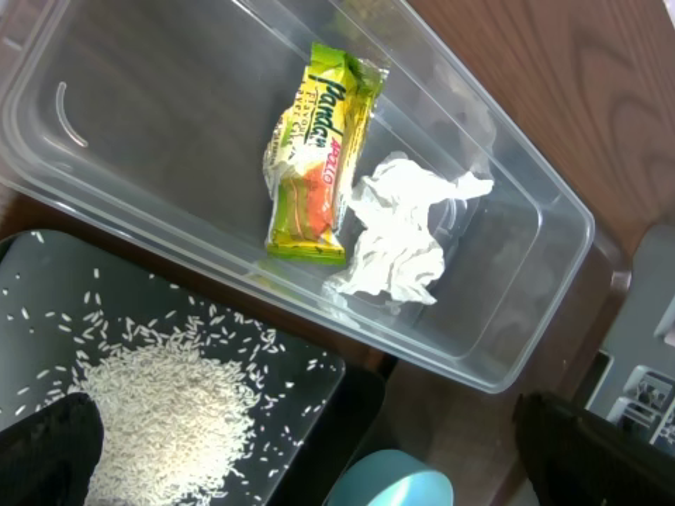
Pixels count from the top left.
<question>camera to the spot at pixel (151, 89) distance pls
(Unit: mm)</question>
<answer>Close to 236 millimeters.</answer>
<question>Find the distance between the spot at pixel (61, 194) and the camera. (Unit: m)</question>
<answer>0.217 meters, roughly.</answer>
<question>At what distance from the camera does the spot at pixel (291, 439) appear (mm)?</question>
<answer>The depth is 356 millimeters.</answer>
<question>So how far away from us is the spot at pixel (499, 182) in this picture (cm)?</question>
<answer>Roughly 31.8 centimeters from the viewpoint.</answer>
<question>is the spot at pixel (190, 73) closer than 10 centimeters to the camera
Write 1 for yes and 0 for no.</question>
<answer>0</answer>
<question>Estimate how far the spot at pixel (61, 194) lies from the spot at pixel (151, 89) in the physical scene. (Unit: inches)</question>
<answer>approx 2.8 inches</answer>
